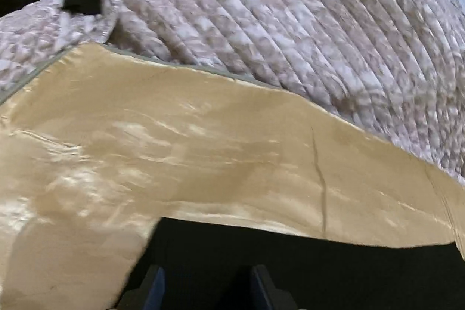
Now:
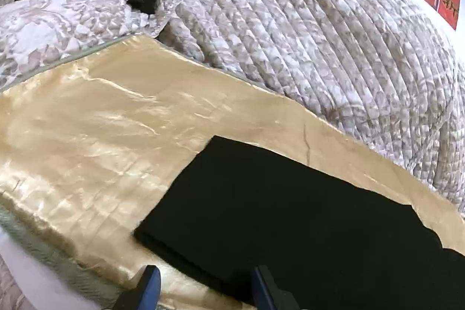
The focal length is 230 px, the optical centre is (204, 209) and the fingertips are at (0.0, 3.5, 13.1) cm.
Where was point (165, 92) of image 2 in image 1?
[100, 129]
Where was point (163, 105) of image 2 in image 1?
[94, 162]
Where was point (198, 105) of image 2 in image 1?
[150, 140]
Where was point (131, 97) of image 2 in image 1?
[52, 154]
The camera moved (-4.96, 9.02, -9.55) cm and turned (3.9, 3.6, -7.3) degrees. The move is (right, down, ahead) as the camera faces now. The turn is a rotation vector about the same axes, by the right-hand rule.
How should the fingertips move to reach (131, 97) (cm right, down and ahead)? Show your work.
Same point in image 1: (52, 154)
Lens distortion: too large to triangulate
Estimated depth ≈ 26.0 cm
Right of the camera ≈ -9.3 cm
Down from the camera ≈ -14.5 cm
From the fingertips = (right, down, depth) - fingertips = (-9.3, -14.5, 26.0) - (0.0, 3.5, 13.1) = (-9.3, -18.0, 12.9) cm
Would closing now pinch that exact spot? no
